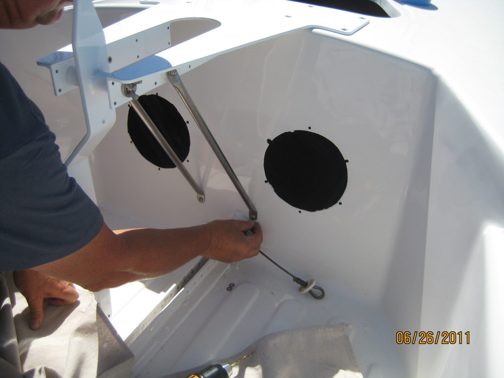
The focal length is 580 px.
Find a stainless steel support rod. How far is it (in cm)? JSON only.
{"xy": [210, 139], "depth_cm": 109.6}
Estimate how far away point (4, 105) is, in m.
0.804
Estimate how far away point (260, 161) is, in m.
1.192
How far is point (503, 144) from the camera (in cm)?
76.1
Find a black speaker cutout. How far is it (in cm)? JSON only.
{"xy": [305, 170], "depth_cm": 115.0}
